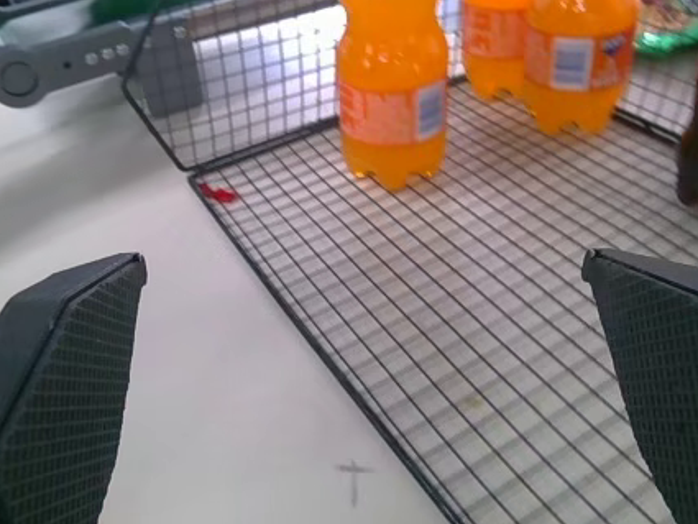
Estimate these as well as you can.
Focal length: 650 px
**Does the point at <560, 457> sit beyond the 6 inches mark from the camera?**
yes

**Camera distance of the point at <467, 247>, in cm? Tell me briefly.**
Looking through the camera, the point at <467, 247> is about 34.5 centimetres away.

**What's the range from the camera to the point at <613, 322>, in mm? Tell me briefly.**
The camera sees the point at <613, 322> at a depth of 98 millimetres.

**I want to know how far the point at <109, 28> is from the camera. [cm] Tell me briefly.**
The camera is separated from the point at <109, 28> by 42.1 centimetres.

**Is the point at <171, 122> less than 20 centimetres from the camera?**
no

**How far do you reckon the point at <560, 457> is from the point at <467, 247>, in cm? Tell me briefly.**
Taking depth into account, the point at <560, 457> and the point at <467, 247> are 12.6 centimetres apart.

